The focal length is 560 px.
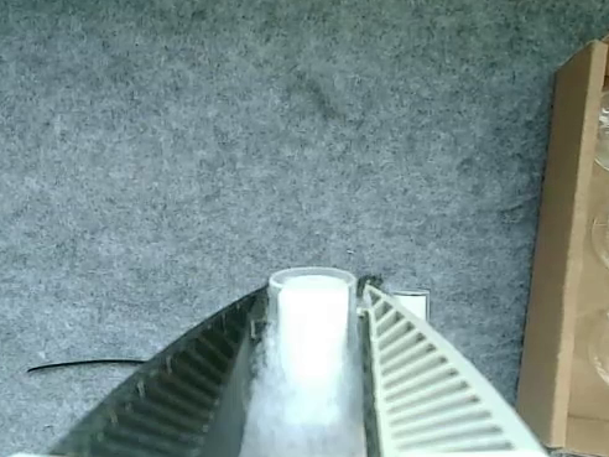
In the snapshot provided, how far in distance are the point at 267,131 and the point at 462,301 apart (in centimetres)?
11.5

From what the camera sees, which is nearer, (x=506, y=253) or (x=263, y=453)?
(x=263, y=453)

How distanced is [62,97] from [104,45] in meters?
0.031

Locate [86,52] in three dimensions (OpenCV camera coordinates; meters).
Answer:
(-0.101, -0.081, 0.257)

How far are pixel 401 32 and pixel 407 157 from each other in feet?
0.180

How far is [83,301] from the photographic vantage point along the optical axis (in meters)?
0.260

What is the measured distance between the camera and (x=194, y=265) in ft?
0.842

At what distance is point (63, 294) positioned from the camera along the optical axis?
0.856ft

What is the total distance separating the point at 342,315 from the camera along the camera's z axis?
0.124m

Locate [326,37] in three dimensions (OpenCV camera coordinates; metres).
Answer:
(0.010, -0.085, 0.250)

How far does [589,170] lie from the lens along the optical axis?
8.11 inches

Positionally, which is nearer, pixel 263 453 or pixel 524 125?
pixel 263 453

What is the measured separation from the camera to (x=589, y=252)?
244 mm

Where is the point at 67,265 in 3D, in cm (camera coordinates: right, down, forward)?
(-11.1, 1.7, 26.0)

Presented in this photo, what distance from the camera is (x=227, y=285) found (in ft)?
0.840

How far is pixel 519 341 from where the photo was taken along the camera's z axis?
249 millimetres

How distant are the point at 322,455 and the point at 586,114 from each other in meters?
0.157

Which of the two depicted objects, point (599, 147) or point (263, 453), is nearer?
point (263, 453)

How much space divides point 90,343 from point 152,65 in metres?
0.133

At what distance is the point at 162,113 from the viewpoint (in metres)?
0.255

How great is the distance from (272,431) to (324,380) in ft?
0.054
